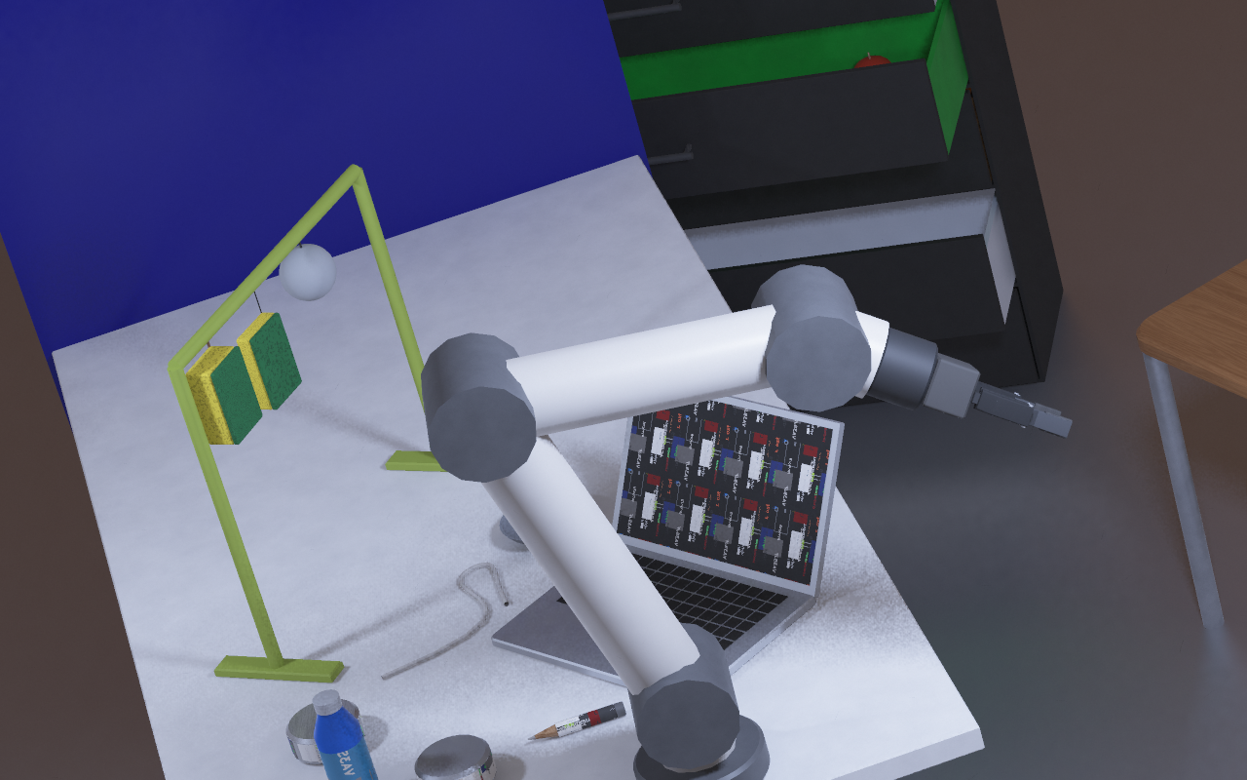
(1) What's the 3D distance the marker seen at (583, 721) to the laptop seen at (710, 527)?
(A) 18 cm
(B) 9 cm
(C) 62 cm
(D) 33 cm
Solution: (D)
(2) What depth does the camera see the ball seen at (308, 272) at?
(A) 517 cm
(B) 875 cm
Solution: (A)
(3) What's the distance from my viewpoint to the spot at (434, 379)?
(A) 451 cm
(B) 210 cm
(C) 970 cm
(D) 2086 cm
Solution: (A)
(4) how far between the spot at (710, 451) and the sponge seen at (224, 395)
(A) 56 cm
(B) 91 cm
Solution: (A)
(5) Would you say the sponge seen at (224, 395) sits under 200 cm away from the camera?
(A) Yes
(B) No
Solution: (B)
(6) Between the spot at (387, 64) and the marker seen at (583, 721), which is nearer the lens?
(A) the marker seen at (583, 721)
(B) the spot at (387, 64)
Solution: (A)
